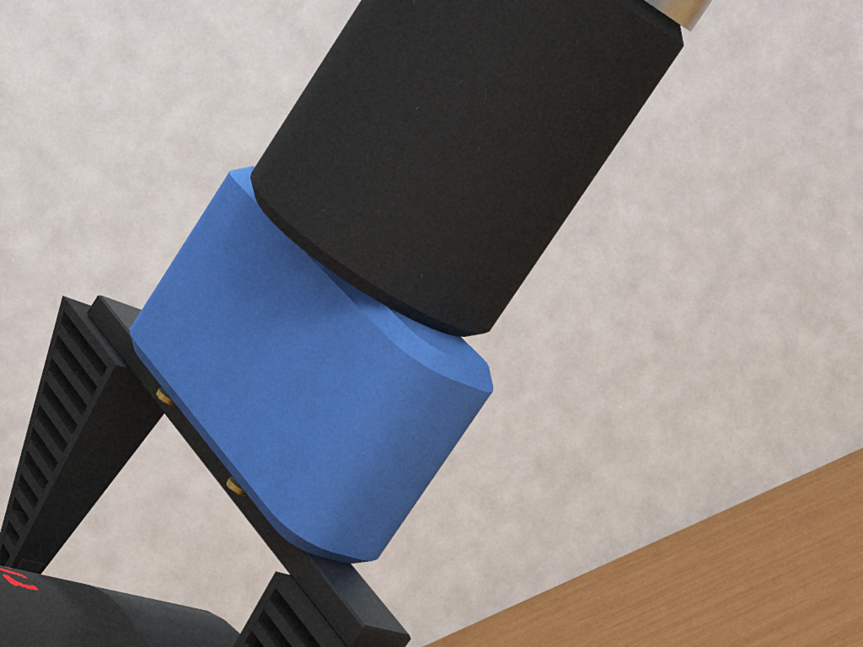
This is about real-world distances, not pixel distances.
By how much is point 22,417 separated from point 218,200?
3.043m

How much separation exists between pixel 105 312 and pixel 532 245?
0.115 m

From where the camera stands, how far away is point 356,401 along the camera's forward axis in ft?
1.198

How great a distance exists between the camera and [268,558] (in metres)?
3.574

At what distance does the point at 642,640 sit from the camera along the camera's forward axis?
11.184 feet

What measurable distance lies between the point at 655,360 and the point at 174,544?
3.556ft

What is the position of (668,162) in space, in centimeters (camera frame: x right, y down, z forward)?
(49.3, -33.6, 390.1)

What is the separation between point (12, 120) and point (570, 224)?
1.143 metres

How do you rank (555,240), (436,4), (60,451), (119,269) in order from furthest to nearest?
(555,240), (119,269), (60,451), (436,4)

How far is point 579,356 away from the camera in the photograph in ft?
12.577

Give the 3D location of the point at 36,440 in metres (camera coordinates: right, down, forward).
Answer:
(-0.094, 0.028, 0.446)

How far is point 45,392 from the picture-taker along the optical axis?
17.54 inches

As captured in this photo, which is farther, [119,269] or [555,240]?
[555,240]

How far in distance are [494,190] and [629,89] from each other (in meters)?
0.034

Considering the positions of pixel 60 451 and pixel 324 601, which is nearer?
pixel 324 601

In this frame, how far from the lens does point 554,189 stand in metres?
0.371

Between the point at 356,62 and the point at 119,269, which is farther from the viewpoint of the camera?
the point at 119,269

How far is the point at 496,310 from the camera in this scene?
38.5cm

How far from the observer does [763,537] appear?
3755 mm

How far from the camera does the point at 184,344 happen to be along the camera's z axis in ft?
1.326

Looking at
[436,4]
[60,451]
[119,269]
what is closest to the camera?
[436,4]

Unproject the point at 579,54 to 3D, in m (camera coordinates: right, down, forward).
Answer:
(0.028, -0.051, 0.357)

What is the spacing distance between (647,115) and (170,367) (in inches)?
139.12
